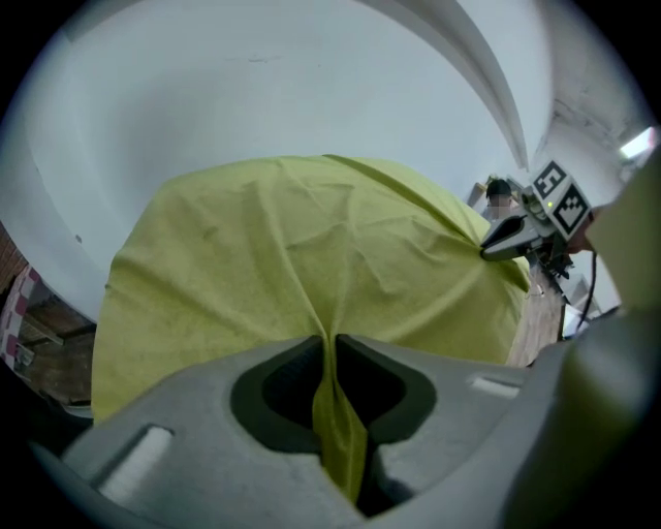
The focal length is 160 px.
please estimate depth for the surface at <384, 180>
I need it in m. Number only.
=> 0.332
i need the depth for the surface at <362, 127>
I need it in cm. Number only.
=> 46.9
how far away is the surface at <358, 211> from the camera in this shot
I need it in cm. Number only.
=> 22.6
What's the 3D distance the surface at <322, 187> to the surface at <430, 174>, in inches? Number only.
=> 35.9
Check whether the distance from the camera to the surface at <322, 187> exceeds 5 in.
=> yes
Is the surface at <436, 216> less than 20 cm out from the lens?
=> no
